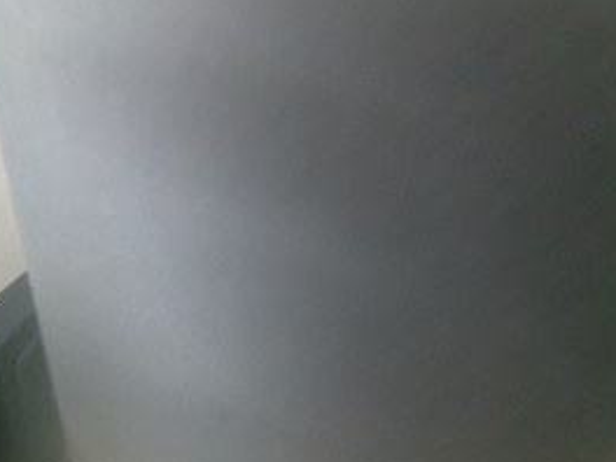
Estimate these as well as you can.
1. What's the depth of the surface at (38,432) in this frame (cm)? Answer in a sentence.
The distance between the lens and the surface at (38,432) is 6.8 cm.
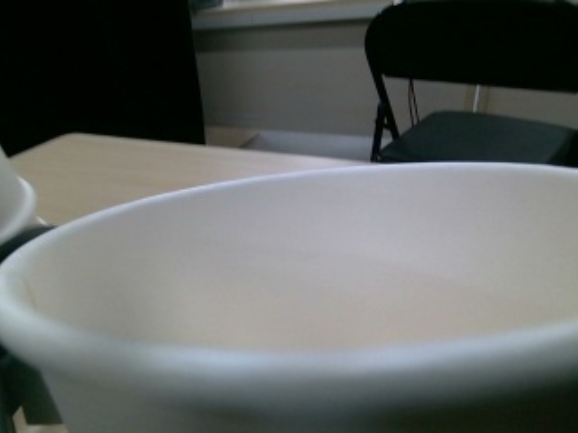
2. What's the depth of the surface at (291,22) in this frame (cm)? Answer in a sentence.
The distance between the lens and the surface at (291,22) is 141.8 cm.
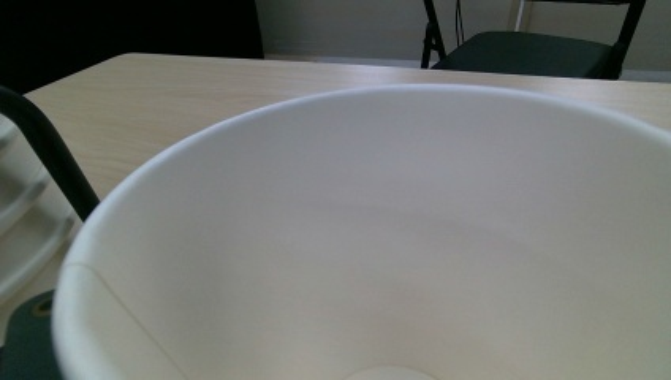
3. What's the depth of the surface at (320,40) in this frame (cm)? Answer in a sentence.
The distance between the lens and the surface at (320,40) is 155.8 cm.
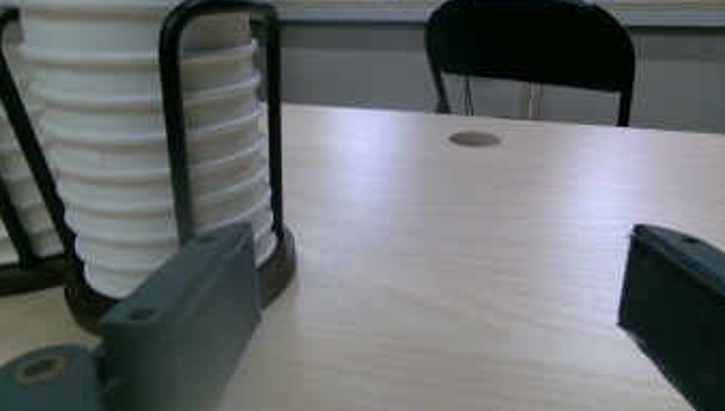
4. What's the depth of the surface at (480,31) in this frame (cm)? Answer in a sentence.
The distance between the lens and the surface at (480,31) is 95.6 cm.
